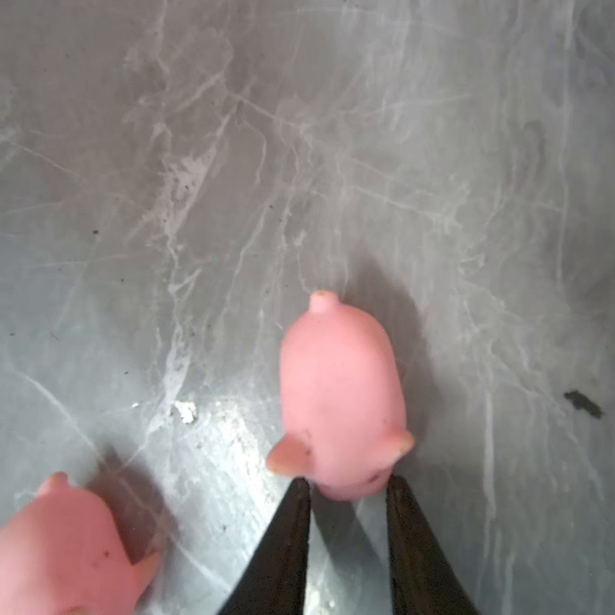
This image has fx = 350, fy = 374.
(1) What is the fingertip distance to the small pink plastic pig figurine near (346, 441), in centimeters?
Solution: about 2.4 centimeters
